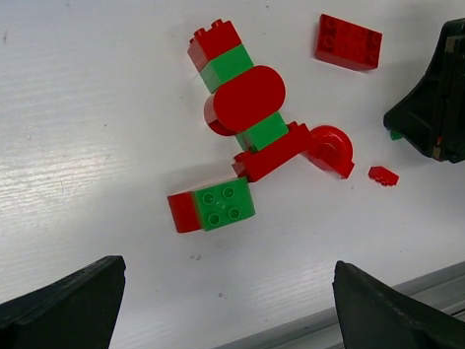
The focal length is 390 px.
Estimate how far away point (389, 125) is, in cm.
36.7
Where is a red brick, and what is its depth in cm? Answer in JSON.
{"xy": [349, 41], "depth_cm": 33.7}
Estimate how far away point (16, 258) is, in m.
0.283
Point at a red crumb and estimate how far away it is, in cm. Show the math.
Pixel: (382, 176)
Endpoints: (370, 169), (396, 183)
Size in the image = √((396 − 370)² + (183 − 169)²) = 30 px
Physical size ≈ 2.8 cm
Depth = focal length × physical size / size in the image = 390 × 2.8 / 30 = 36.4 cm
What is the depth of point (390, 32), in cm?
37.3
